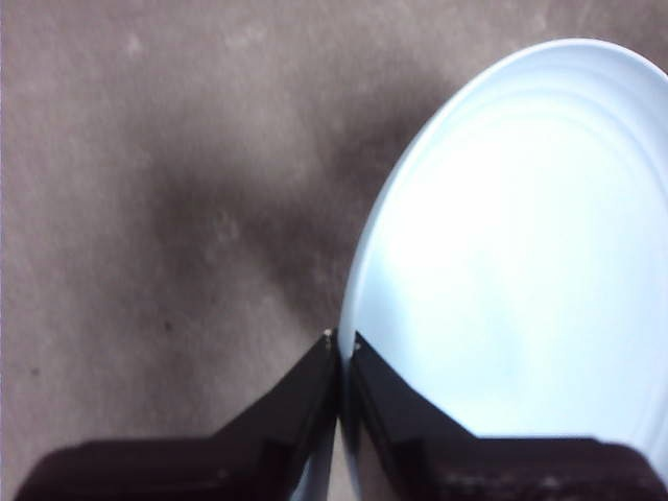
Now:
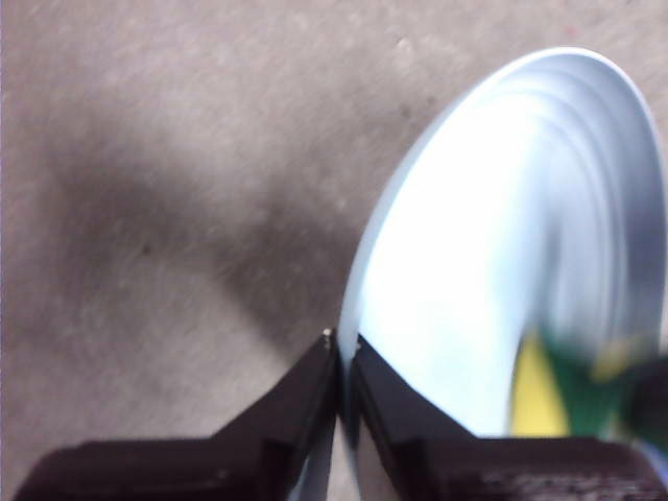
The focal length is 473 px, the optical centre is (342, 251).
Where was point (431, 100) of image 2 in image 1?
hidden
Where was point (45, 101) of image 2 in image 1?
[314, 104]
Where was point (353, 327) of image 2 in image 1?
moved
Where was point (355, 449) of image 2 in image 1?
on the gripper
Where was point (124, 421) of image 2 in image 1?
hidden
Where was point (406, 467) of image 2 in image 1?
on the gripper
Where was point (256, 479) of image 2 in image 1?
on the gripper
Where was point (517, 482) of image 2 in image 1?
on the gripper
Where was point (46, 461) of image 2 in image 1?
on the gripper
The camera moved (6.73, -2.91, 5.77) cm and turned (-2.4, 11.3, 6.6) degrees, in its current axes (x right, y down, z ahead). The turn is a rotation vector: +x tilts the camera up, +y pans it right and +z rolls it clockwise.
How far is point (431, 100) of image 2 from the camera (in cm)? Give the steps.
In image 1: hidden, so can't triangulate
Depth ≈ 34.6 cm
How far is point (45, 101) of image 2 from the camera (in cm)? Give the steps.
In image 1: (314, 104)
Lens distortion: small
Without the rotation = (314, 104) rotated by (2.4, -11.3, -6.6) degrees = (198, 86)
Disparity in x = 198 - 45 = 153 px
Pixels from centre = 198 - 342 = -144 px
Depth = (focal length * move right - pixels from centre * move ahead) / disparity = (473 * 6.73 - (-144) * 5.77) / 153 = (3183.29 - (-830.88)) / 153 = 4014.17 / 153 = 26.2 cm
